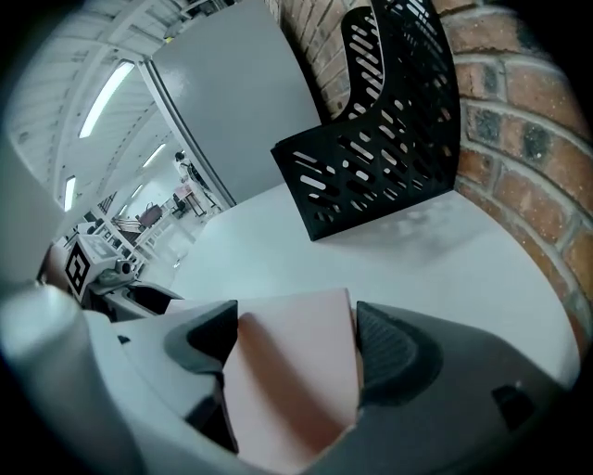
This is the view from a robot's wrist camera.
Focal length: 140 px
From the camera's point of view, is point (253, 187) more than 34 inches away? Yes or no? no
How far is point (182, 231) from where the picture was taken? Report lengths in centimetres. 257.2
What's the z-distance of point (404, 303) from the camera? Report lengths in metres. 0.099
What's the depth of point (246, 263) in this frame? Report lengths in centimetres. 22.2
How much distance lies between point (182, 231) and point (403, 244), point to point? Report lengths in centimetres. 354.7
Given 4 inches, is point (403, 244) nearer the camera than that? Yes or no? no
